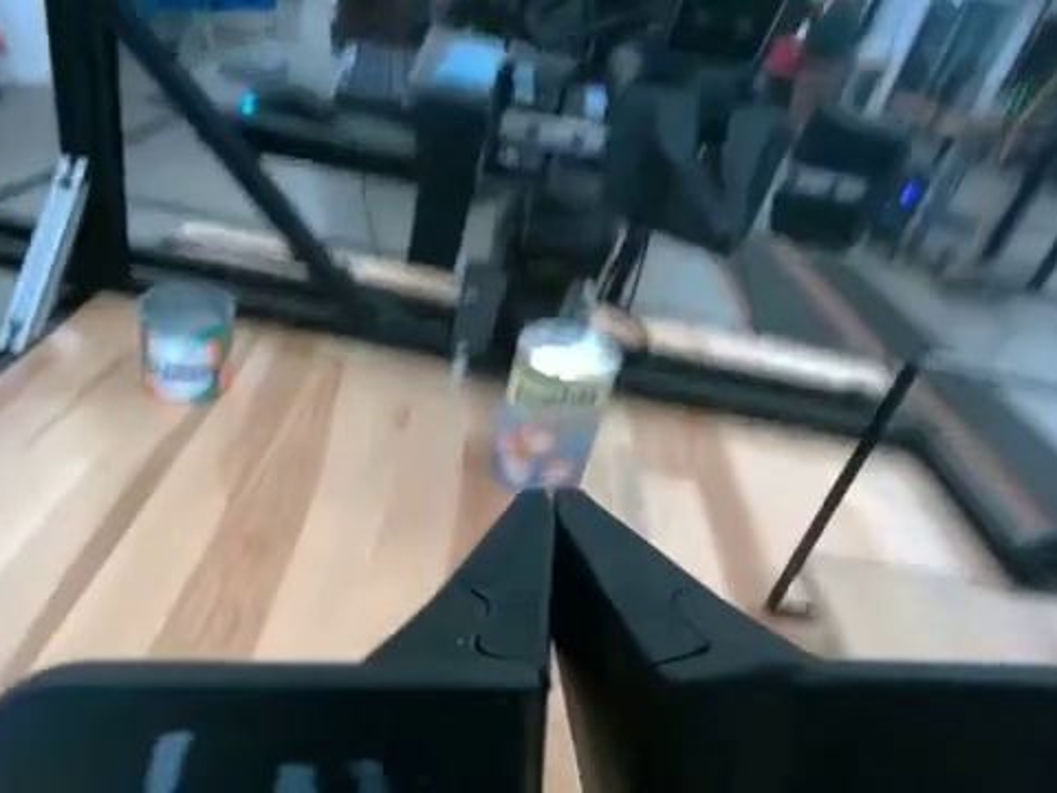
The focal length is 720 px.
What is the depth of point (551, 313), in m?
0.579
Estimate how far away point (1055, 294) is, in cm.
388.8
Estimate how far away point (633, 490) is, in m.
0.503
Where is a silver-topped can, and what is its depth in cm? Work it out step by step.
Location: (567, 364)
Edges: (507, 394), (600, 420)
Apparent span = sqrt((600 - 507)^2 + (420 - 394)^2) = 97 px
True span ≈ 6.1 cm
Depth = focal length * true span / apparent span = 720 * 6.1 / 97 = 45.3 cm
